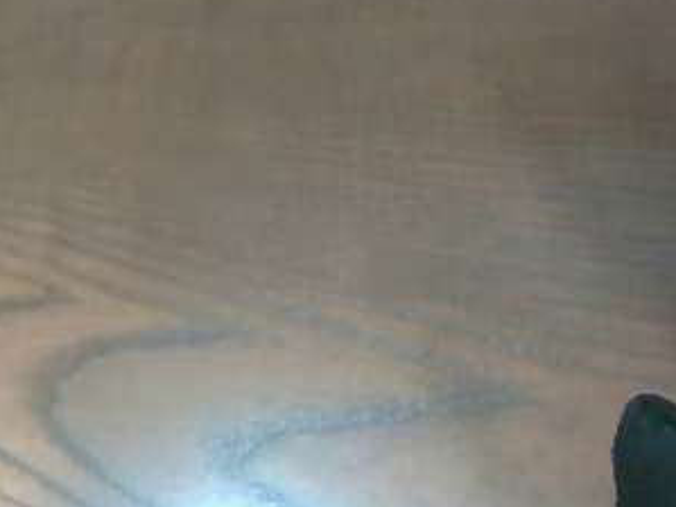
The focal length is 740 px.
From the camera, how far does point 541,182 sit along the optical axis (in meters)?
0.273

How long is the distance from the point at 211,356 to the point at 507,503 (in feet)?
0.391

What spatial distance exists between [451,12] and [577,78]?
0.057 m

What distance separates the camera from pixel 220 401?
289mm

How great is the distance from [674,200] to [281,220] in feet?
0.460

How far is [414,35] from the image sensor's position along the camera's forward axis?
30.0 centimetres

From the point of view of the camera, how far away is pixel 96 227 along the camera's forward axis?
32.5 cm

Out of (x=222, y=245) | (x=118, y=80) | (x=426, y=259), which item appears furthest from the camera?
(x=118, y=80)

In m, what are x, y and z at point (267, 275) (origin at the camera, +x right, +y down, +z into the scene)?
(-0.029, 0.008, 0.295)

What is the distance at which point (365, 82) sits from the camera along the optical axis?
302 millimetres

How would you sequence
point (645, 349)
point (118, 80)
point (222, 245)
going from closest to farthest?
point (645, 349) → point (222, 245) → point (118, 80)

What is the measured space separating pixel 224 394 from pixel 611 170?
164 mm

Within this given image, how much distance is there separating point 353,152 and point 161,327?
107 mm

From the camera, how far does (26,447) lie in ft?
1.017

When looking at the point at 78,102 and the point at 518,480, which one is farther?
the point at 78,102

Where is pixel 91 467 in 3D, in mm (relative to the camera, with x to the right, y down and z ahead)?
(-102, 88, 299)

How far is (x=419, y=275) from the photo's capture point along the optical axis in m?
0.278

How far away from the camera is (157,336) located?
0.303 meters

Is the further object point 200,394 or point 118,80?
point 118,80

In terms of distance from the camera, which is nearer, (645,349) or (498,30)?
(645,349)

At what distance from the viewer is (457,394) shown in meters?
0.265

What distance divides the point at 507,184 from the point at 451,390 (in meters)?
0.077

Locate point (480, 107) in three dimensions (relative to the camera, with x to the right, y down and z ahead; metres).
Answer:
(0.053, -0.056, 0.285)
